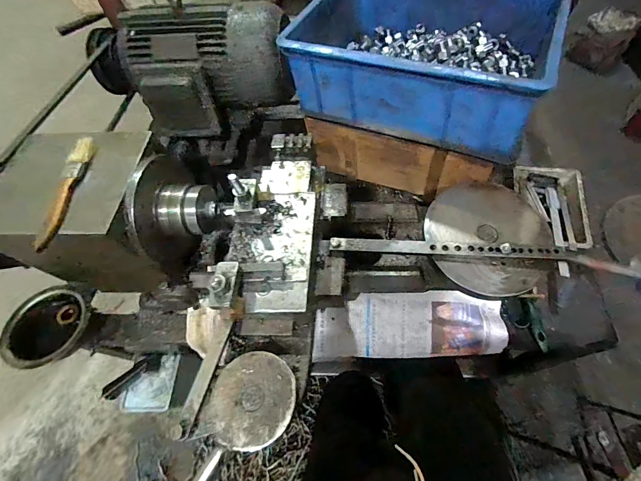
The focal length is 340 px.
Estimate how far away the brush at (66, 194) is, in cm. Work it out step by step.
Opposite edges: (90, 136), (36, 252)
Physical size across the view: about 15.1 cm
Size in pixels = sqrt((90 - 36)^2 + (252 - 136)^2) = 128 px
Distance from the camera = focal length * physical size / size in pixels = 340 * 15.1 / 128 = 40.1 cm
